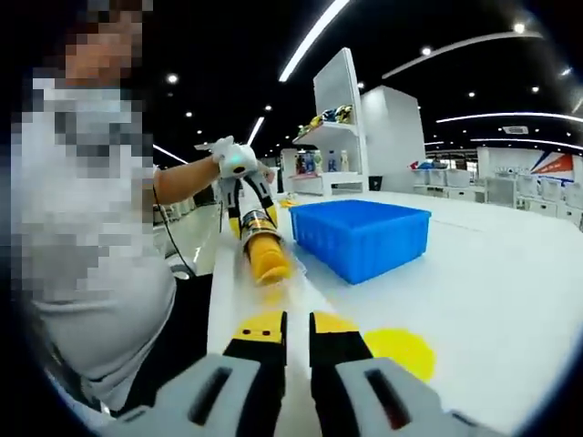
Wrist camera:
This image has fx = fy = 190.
distance camera to the round yellow lid near (402, 350): 4 inches
the blue box near (362, 235) ↔ the point at (302, 170) distance: 61 inches
nearer the camera, the blue box near (362, 235) or the chip container near (261, 244): the blue box
measured depth of the point at (302, 170): 66 inches
camera depth of the point at (386, 93): 100 inches
camera range to the point at (281, 321): 3 inches
the point at (147, 250) distance from lens: 10 inches
